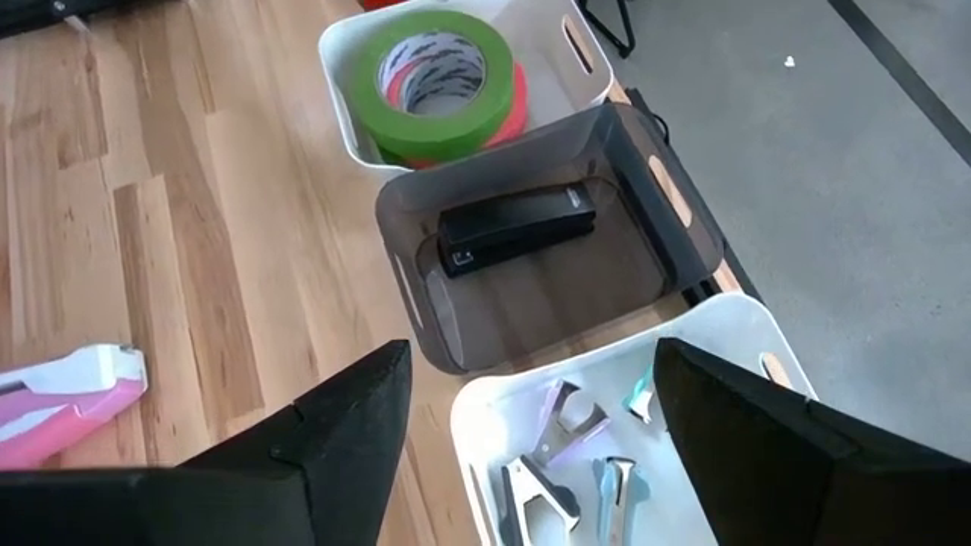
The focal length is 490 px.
(1) pointing line of jaws within 5 cm of the black stapler at x=501, y=228
Yes or no?
Solution: yes
(2) The pink stapler at x=65, y=395: still ahead of the fingertips after they advance 10 cm in the direction they face? Yes or no?
Solution: yes
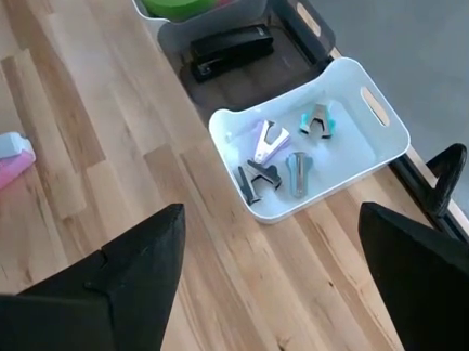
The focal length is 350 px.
(3) The pink stapler at x=15, y=155: still ahead of the fingertips after they advance 50 cm in the direction they face? Yes or no?
Solution: no
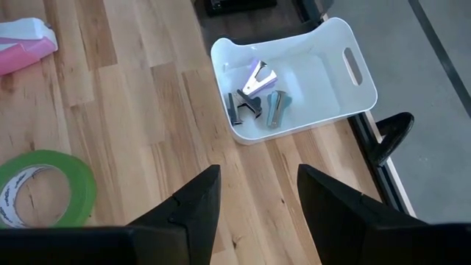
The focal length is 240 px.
(4) The white bin at x=305, y=57: still ahead of the fingertips after they advance 10 cm in the direction they face? Yes or no?
Solution: yes
